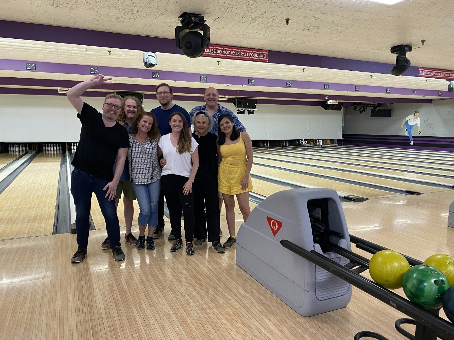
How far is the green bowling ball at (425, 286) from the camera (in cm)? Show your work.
Edge pixels: (402, 286), (449, 286)
True size ≈ 17.3 cm
Size in the image = 449 - 402 = 47 px
Focal length ≈ 340 px
Distance = focal length * true size / size in the image = 340 * 17.3 / 47 = 125.1 cm
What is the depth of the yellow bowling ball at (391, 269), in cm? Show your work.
Edge pixels: (369, 260), (403, 275)
True size ≈ 15.5 cm
Size in the image = sqrt((403 - 369)^2 + (275 - 260)^2) = 37 px
Distance = focal length * true size / size in the image = 340 * 15.5 / 37 = 142.4 cm
